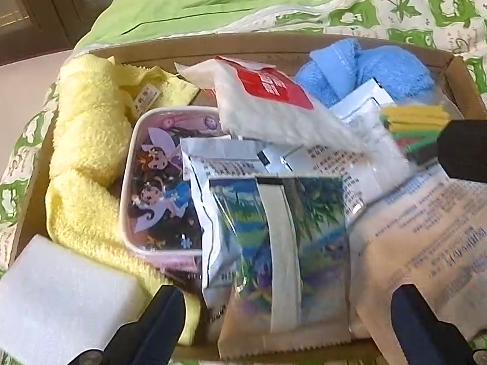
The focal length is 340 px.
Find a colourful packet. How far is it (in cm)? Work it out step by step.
Position in the image: (282, 246)
Edge pixels: (276, 178), (286, 350)
Span in the image = sqrt((286 - 276)**2 + (350 - 178)**2) = 172 px
Real span ~ 8.9 cm
Depth = focal length * real span / span in the image = 340 * 8.9 / 172 = 17.6 cm
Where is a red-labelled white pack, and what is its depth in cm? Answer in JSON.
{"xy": [271, 102], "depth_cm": 16.4}
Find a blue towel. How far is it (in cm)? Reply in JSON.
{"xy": [377, 72], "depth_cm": 21.4}
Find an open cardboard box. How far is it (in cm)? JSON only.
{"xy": [467, 79], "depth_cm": 23.6}
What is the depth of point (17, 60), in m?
1.171
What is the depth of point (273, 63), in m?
0.263
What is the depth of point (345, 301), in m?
0.173
